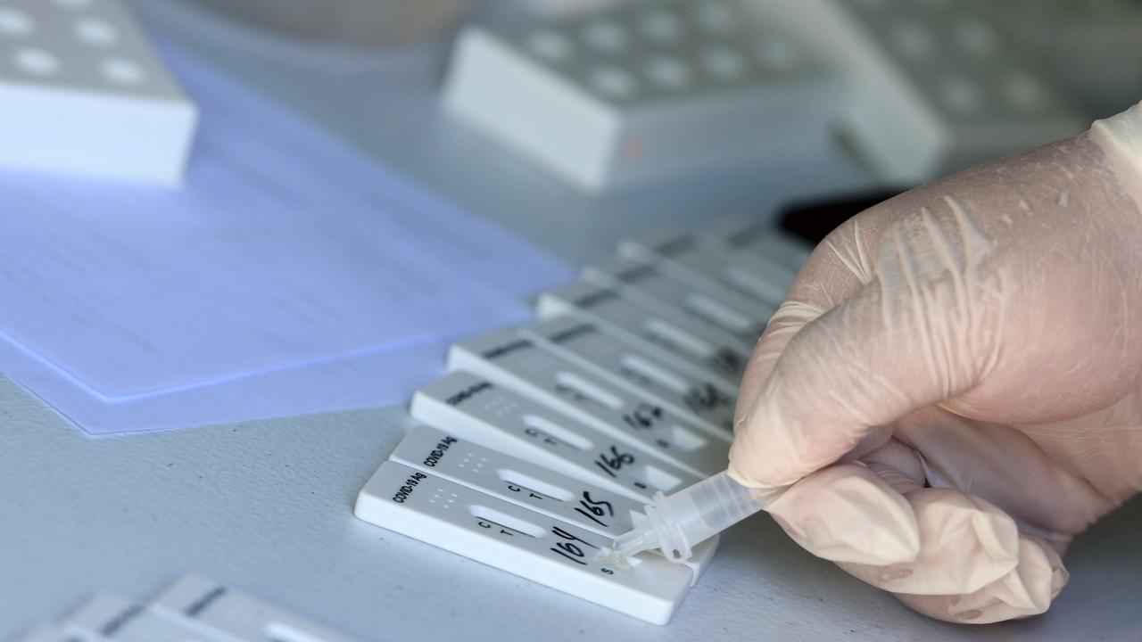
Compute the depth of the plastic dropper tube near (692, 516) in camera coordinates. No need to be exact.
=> Approx. 39 cm.
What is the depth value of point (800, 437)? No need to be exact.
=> Approx. 38 cm.
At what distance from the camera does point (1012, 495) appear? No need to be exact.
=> Approx. 43 cm.
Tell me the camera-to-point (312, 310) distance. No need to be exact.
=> Approx. 47 cm.
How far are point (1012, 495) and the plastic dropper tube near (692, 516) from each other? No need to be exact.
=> Approx. 8 cm.
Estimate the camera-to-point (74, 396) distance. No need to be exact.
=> Approx. 40 cm.
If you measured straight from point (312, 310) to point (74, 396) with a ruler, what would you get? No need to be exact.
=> Approx. 8 cm.
